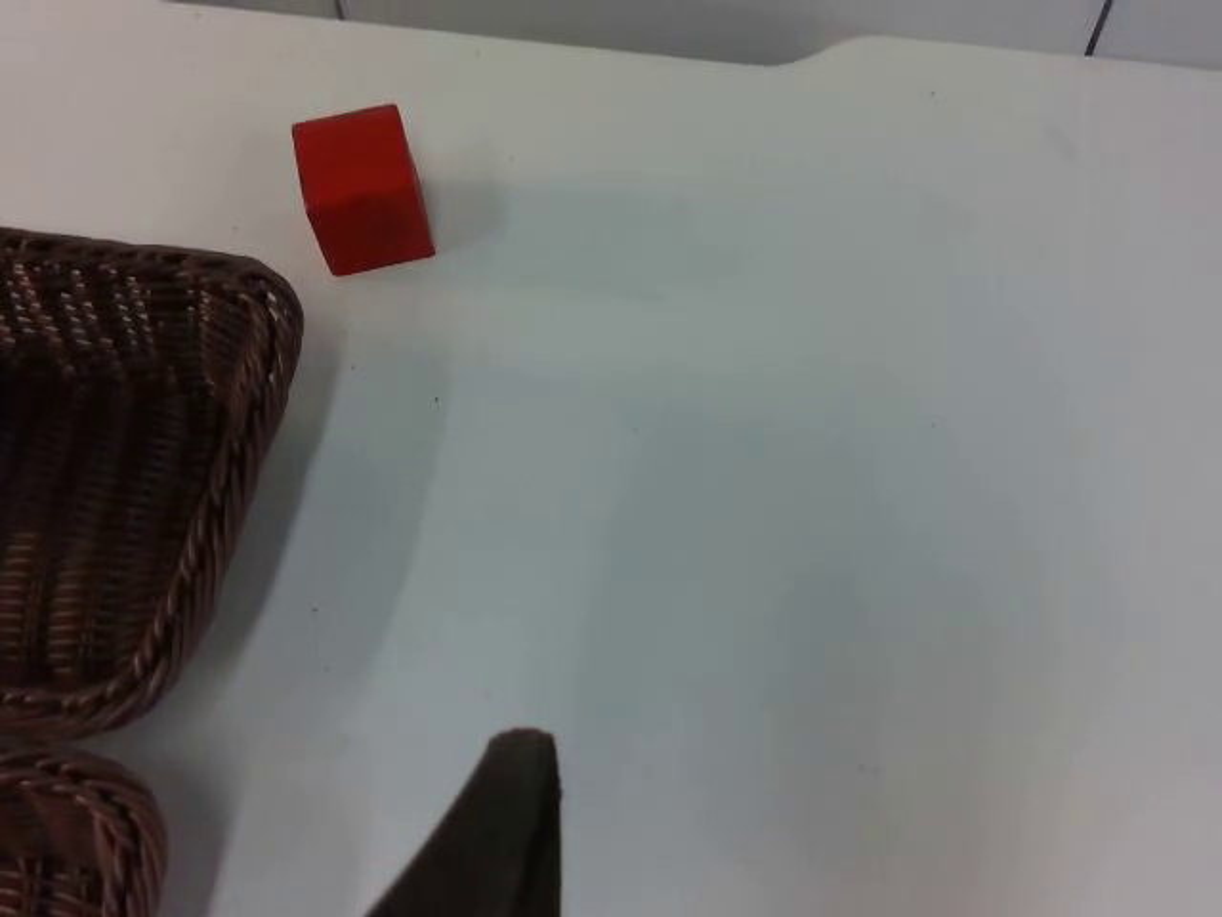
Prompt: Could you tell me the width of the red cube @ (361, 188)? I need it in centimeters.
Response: Best guess: 4.9 cm.

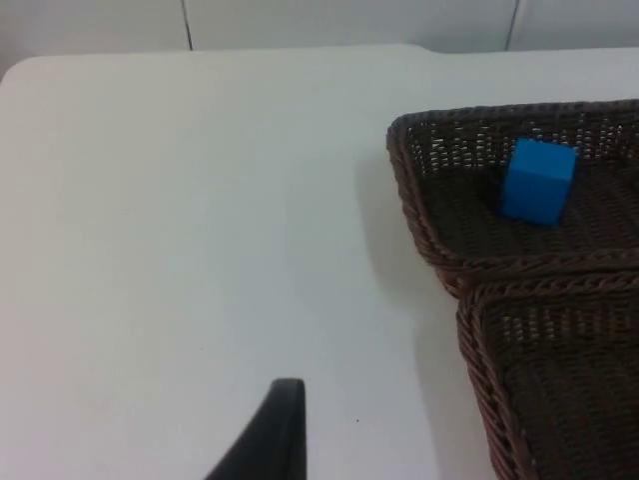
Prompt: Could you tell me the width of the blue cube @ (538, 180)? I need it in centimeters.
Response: Best guess: 5.0 cm.

